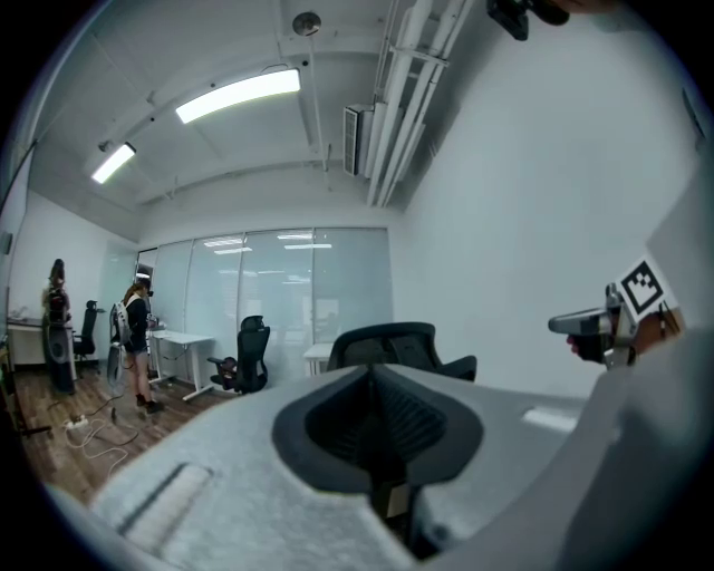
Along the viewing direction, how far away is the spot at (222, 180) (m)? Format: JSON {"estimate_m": 2.21}
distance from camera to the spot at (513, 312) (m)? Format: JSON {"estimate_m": 0.75}
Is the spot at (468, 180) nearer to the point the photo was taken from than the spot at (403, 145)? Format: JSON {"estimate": true}
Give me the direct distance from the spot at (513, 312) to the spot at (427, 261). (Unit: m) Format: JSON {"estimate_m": 1.09}
